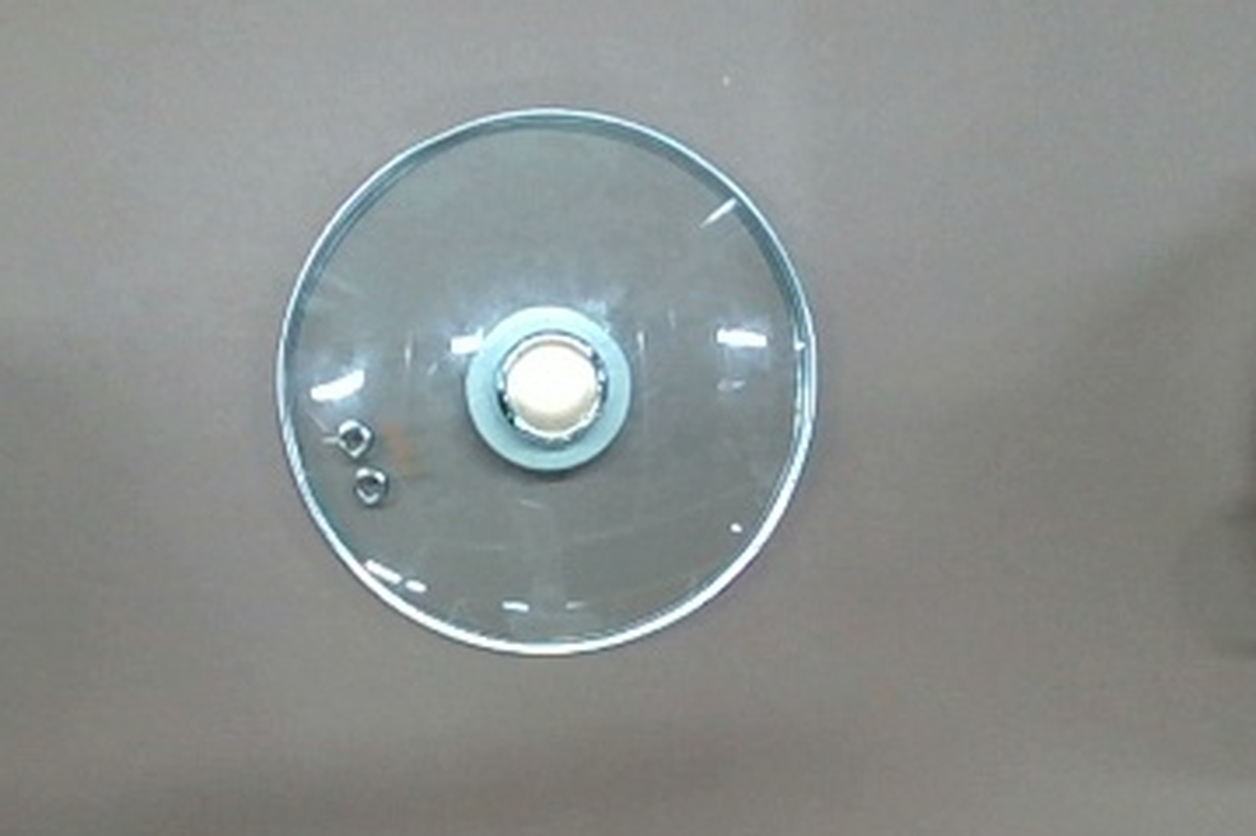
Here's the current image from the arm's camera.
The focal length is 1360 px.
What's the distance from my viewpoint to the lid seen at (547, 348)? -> 587 mm
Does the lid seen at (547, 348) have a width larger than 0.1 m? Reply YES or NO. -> YES
